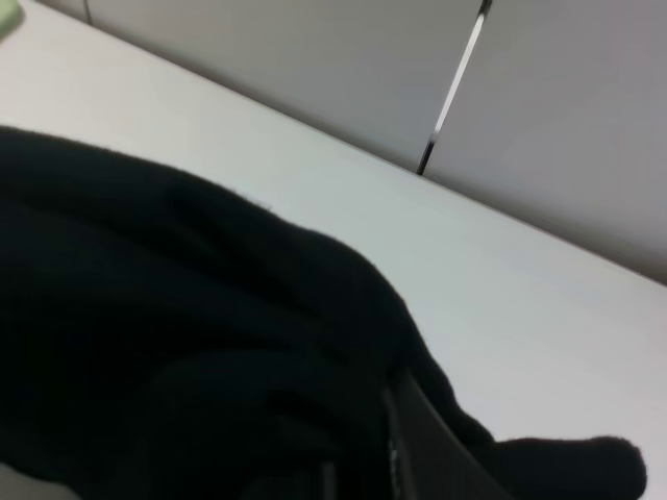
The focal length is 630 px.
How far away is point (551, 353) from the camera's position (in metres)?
0.59

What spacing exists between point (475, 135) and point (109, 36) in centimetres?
41.6

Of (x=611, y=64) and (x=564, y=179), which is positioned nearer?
(x=611, y=64)

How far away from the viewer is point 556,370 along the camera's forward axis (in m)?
0.58

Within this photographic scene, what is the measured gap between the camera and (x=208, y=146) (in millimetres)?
653

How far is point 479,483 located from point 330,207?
22.00 inches

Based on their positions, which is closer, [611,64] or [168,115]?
[611,64]

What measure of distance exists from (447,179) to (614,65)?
0.685 ft

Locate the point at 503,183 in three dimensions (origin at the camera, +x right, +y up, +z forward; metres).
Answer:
(0.174, 0.069, 0.658)

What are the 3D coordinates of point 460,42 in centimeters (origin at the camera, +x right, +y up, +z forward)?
(10.8, 18.1, 55.5)

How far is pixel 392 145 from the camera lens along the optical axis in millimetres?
676

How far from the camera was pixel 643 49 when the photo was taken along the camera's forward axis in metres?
0.50

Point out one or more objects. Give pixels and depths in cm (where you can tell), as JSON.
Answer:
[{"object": "cloth", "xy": [157, 311]}, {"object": "grey panelled wall", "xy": [313, 74], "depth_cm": 64.7}]

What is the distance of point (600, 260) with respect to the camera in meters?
0.66

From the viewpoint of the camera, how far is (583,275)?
64.4cm

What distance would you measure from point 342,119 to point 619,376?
14.60 inches

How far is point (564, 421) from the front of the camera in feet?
1.82
